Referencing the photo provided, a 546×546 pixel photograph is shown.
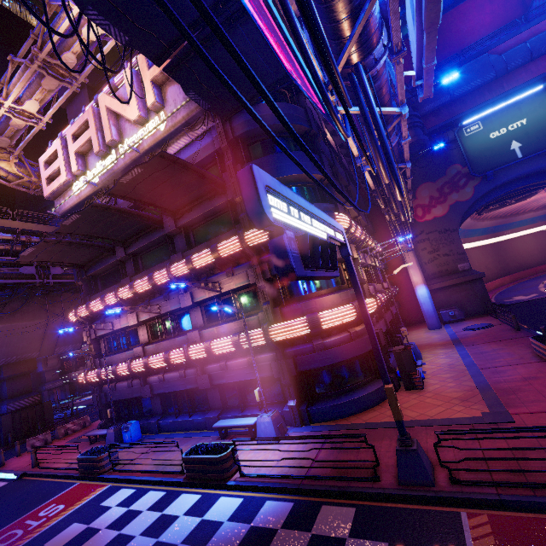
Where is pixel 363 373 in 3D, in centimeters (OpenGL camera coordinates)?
(449, -496, -1350)

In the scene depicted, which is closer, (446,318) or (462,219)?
(446,318)

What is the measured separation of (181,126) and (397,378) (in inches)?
707

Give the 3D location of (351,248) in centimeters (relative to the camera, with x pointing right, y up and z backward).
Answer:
(418, 129, -1448)

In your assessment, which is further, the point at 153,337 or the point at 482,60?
the point at 482,60

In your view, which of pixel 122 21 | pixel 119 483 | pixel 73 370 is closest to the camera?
pixel 122 21

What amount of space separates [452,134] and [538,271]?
4065 centimetres

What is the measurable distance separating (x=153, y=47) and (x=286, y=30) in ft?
23.2

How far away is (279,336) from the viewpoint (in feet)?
40.8

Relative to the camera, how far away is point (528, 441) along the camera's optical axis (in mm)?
7535

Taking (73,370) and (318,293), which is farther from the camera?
(73,370)

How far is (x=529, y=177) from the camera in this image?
27.4 m

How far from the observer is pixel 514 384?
10961 mm

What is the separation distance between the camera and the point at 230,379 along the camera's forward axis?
14.5 metres

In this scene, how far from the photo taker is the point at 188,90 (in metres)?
12.1

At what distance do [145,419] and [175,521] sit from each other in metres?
11.2

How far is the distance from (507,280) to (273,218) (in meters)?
60.0

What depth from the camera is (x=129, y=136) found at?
1702cm

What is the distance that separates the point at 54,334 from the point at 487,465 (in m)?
37.5

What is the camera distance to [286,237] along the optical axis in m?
4.07

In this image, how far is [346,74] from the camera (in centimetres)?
752

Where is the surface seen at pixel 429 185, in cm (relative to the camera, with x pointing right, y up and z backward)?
(1677, 937, -2925)

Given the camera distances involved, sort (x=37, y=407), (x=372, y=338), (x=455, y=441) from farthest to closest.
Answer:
1. (x=37, y=407)
2. (x=455, y=441)
3. (x=372, y=338)
